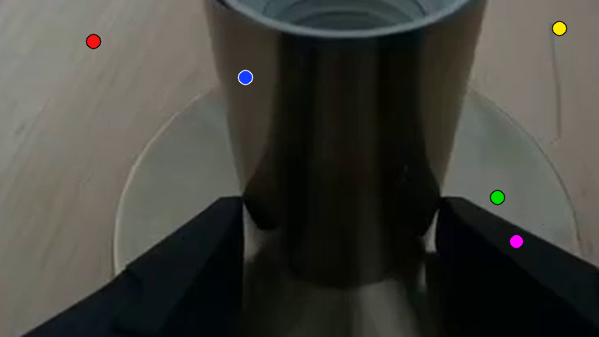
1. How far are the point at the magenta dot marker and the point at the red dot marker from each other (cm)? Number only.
16.0
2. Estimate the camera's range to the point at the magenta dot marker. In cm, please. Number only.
8.6
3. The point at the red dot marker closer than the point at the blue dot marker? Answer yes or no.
No
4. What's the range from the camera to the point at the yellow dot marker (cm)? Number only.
18.4
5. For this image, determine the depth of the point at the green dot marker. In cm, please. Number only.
14.8
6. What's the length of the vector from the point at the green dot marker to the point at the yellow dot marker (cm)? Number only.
7.1
